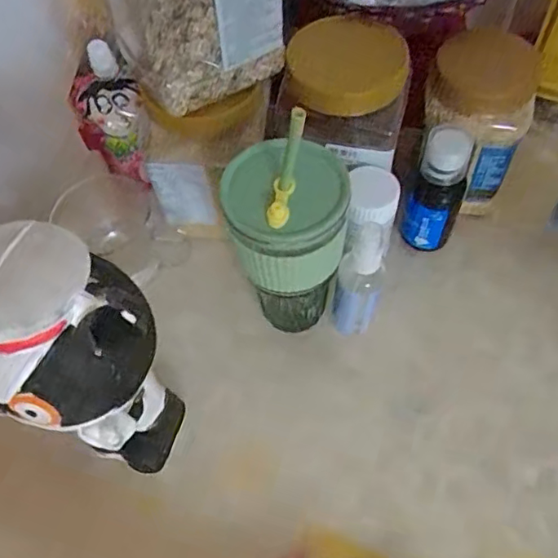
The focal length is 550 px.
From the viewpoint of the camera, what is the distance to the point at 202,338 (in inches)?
19.14

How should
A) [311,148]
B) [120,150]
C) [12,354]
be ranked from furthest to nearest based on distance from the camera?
[120,150] > [311,148] > [12,354]

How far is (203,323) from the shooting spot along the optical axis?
49.2 centimetres

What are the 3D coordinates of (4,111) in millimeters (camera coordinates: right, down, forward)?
(-398, -243, 803)

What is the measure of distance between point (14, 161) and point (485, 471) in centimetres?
75.7

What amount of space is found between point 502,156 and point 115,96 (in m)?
0.35

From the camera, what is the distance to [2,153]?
2.689ft

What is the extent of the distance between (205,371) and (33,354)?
0.705ft

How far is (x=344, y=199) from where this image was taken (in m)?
0.36

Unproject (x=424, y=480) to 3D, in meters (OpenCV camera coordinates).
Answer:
(0.111, 0.153, 0.422)

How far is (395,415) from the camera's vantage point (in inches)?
17.48

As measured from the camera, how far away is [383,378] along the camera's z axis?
1.511ft

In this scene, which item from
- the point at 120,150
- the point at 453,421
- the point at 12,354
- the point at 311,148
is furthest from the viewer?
the point at 120,150

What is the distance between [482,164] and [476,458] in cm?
24.9

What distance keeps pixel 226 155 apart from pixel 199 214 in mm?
71

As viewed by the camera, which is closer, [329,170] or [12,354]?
[12,354]

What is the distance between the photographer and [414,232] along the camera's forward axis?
519 millimetres

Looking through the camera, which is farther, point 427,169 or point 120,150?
point 120,150

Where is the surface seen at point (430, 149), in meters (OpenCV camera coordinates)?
(0.125, -0.107, 0.459)

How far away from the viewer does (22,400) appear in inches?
11.13

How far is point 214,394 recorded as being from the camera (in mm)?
465

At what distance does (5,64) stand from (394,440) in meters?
0.73
